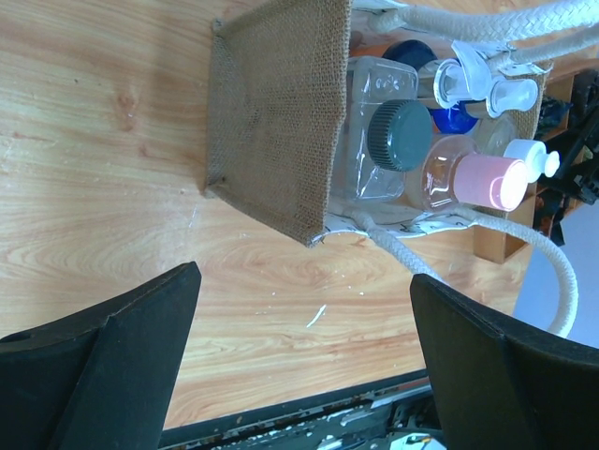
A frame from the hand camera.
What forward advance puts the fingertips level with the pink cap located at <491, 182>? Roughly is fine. 71 mm
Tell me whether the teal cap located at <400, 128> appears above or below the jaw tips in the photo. Above
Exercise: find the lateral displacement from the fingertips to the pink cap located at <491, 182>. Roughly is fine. Right by 104 mm
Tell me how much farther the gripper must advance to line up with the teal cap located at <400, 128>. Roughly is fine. 68 mm
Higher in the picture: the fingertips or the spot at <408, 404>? The fingertips
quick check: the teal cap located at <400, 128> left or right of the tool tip Right
